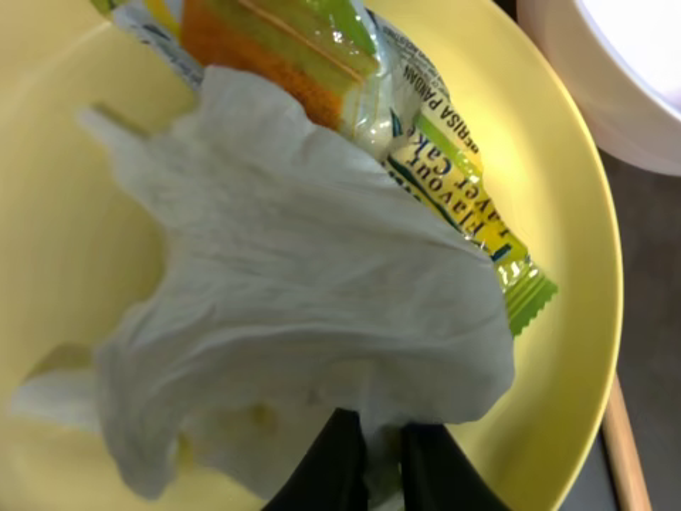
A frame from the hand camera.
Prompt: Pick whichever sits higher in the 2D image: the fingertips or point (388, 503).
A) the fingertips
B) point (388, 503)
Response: A) the fingertips

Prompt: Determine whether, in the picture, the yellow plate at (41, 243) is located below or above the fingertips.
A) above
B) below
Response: A) above

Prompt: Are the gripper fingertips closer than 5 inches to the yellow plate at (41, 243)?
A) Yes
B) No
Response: A) Yes

